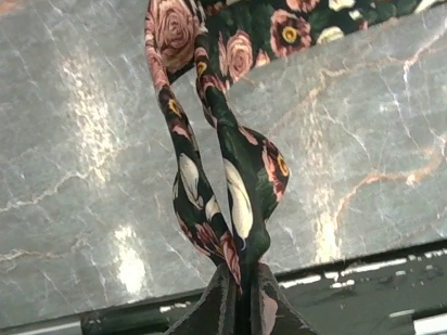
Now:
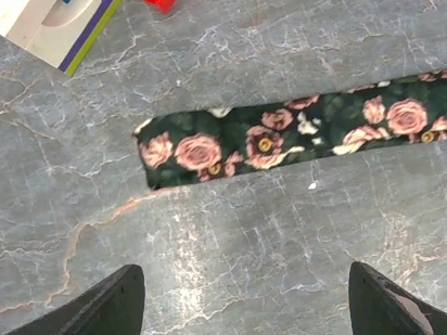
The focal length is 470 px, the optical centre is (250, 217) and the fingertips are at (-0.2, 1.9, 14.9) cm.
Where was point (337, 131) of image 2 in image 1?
out of view
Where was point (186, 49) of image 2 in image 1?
out of view
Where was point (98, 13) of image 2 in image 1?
out of view
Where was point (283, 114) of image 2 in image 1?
out of view
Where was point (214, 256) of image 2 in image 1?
[76, 98]
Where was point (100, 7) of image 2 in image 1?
out of view
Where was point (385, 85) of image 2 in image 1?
out of view
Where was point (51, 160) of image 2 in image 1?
out of view
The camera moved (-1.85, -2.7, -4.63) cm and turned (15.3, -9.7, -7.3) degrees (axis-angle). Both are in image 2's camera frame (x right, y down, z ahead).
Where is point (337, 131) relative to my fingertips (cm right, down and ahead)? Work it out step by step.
Same point in image 1: out of view, so can't triangulate
Depth by eye ≈ 28.4 cm
Right of the camera = (x - centre x) × depth / focal length = (337 - 250) × 28.4 / 470 = 5.3 cm
Down from the camera = (y - centre y) × depth / focal length = (131 - 217) × 28.4 / 470 = -5.2 cm
Offset = (right, down, depth) - fingertips = (5.3, -5.2, 28.4) - (-0.2, 1.9, 14.9) = (5.5, -7.1, 13.5) cm
Between the fingers? no
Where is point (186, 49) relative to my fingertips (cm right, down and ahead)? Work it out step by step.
Same point in image 1: out of view, so can't triangulate
Depth by eye ≈ 29.3 cm
Right of the camera = (x - centre x) × depth / focal length = (186 - 250) × 29.3 / 470 = -4.0 cm
Down from the camera = (y - centre y) × depth / focal length = (49 - 217) × 29.3 / 470 = -10.5 cm
Offset = (right, down, depth) - fingertips = (-4.0, -10.5, 29.3) - (-0.2, 1.9, 14.9) = (-3.8, -12.4, 14.4) cm
Between the fingers? no
